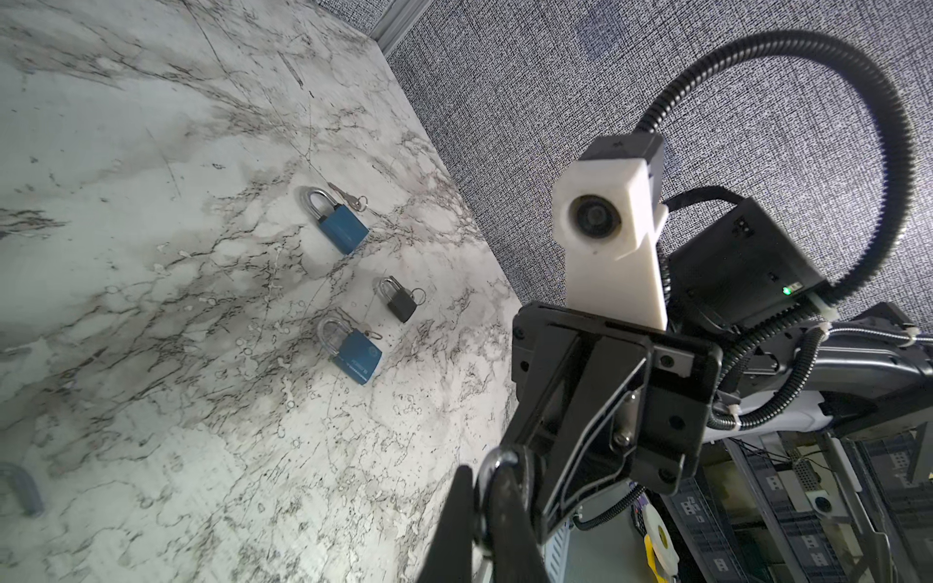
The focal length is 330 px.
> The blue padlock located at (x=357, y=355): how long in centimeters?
6.3
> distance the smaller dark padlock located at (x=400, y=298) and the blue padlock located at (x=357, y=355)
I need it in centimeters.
10.1
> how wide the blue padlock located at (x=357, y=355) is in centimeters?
3.5
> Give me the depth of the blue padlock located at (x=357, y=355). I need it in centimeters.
29.4
